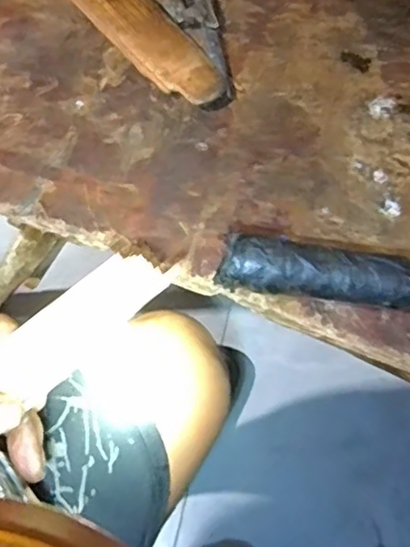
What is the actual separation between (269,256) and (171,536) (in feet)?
2.168

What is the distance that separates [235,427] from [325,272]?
0.643 m

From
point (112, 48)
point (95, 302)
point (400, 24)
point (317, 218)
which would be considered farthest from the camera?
point (400, 24)

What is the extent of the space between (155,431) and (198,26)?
304 millimetres

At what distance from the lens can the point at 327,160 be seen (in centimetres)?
43.6

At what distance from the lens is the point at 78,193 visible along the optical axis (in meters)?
0.402

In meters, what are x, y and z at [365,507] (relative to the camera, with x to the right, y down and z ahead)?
(0.229, 0.332, 0.933)

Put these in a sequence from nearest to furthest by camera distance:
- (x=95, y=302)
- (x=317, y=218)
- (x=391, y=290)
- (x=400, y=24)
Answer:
(x=95, y=302) → (x=391, y=290) → (x=317, y=218) → (x=400, y=24)

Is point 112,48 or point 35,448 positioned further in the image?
point 112,48

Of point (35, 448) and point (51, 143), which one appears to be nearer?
point (35, 448)

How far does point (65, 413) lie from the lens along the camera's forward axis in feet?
1.440

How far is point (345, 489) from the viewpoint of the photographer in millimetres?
938

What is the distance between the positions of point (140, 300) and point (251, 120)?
0.602 ft

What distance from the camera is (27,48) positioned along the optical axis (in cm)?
44.8

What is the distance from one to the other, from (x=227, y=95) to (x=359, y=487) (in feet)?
2.264

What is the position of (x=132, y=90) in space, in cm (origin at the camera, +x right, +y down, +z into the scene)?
(-5.3, -13.3, 44.2)

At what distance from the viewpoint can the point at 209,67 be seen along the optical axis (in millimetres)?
450

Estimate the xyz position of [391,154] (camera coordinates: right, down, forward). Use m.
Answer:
(0.133, -0.085, 0.444)

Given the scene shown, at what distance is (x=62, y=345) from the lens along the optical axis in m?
0.329

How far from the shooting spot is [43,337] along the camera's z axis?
326 mm

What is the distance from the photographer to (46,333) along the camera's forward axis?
1.070 ft

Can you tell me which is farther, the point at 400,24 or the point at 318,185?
the point at 400,24

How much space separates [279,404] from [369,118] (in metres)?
0.631
